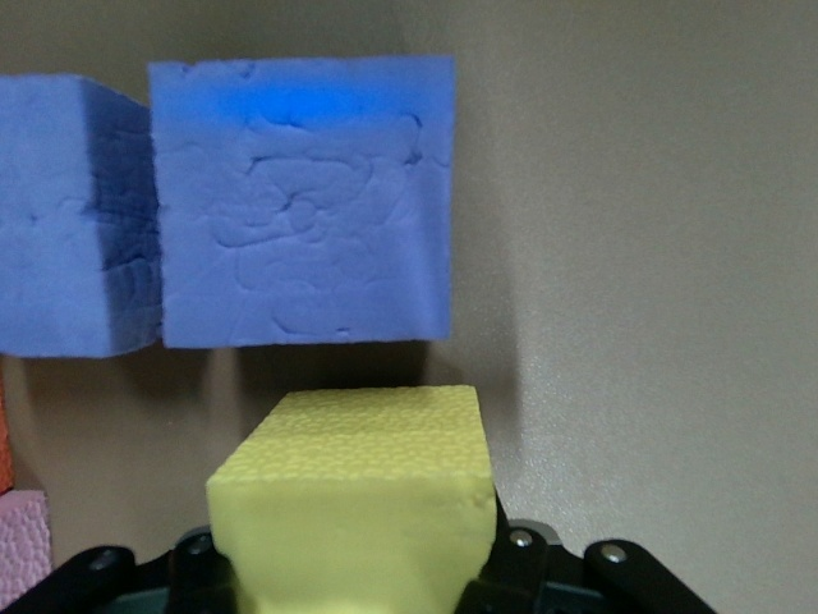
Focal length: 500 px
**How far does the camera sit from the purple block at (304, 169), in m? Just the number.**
0.101

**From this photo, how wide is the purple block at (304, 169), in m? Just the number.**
0.060

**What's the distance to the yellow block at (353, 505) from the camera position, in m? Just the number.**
0.101

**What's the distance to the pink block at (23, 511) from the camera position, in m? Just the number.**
0.169

